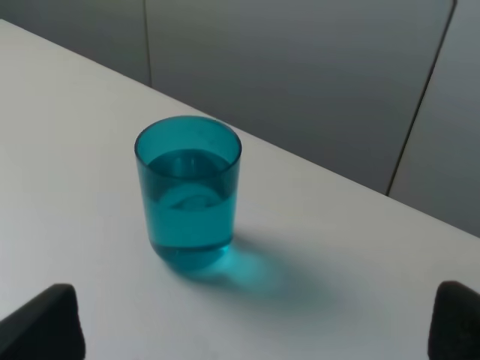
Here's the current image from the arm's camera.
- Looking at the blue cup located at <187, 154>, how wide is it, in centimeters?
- Around 6.3 centimeters.
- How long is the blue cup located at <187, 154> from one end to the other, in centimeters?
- Around 11.2 centimeters.
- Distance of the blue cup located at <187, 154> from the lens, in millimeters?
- Around 333 millimeters.
